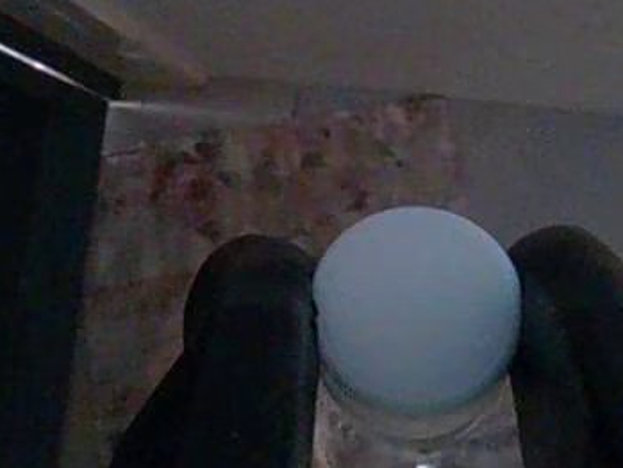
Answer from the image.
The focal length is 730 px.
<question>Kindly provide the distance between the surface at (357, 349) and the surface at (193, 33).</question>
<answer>roughly 53.1 cm</answer>
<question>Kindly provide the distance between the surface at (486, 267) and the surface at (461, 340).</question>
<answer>roughly 1.2 cm</answer>
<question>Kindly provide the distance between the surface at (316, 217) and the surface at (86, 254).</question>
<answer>roughly 23.9 cm</answer>
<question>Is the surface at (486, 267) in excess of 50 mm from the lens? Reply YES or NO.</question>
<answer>YES</answer>
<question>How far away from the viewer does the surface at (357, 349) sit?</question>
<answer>roughly 9.3 cm</answer>
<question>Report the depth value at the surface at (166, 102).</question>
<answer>roughly 74.7 cm</answer>
